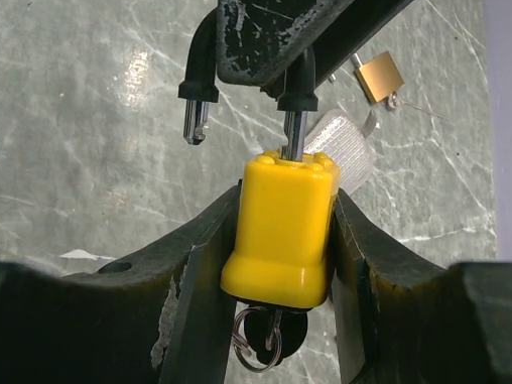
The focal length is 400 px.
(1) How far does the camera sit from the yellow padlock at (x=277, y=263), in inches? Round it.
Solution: 4 in
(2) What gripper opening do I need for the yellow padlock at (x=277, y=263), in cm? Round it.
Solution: 2 cm
